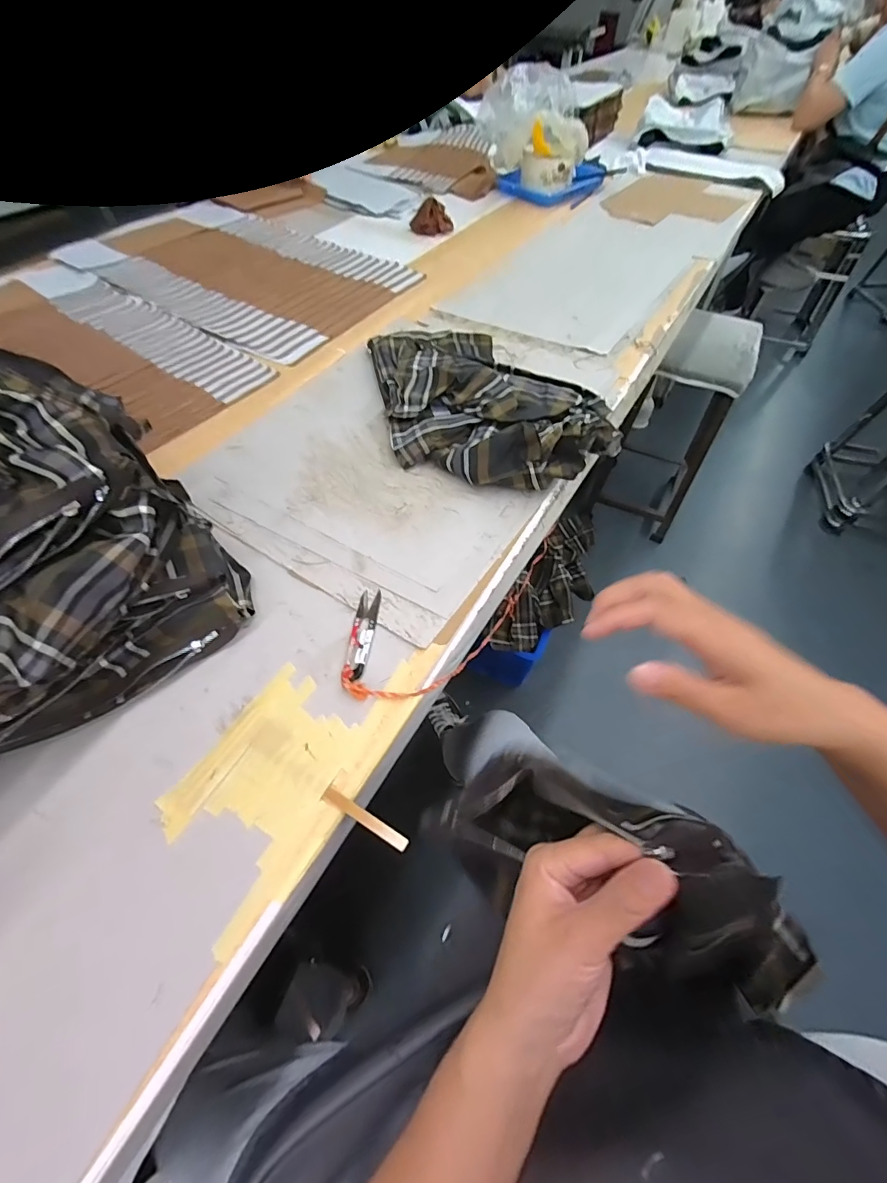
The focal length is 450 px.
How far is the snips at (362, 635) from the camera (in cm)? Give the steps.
Edges: (371, 594), (351, 681)
Physical span ≈ 9.2 cm
Apparent span = √((371 - 351)² + (681 - 594)²) = 89 px
Distance from the camera = focal length × physical span / apparent span = 450 × 9.2 / 89 = 46.5 cm
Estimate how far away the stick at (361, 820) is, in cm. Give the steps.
Edges: (324, 791), (407, 848)
Physical span ≈ 8.1 cm
Apparent span = √((407 - 324)² + (848 - 791)²) = 101 px
Distance from the camera = focal length × physical span / apparent span = 450 × 8.1 / 101 = 36.1 cm
